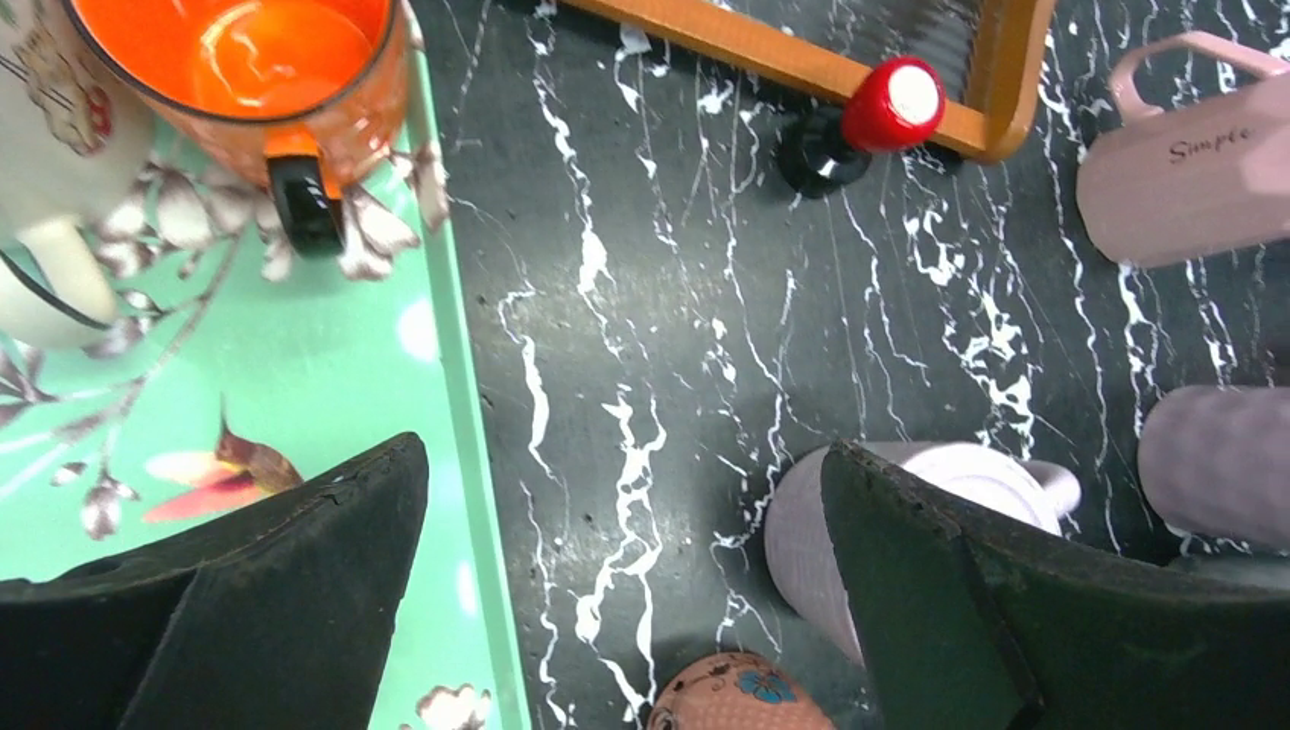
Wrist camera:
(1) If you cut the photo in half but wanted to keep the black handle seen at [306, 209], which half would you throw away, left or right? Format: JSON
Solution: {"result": "right"}
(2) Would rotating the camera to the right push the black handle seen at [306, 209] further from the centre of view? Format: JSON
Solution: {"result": "yes"}
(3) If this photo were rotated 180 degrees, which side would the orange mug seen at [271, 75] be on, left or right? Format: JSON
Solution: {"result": "right"}
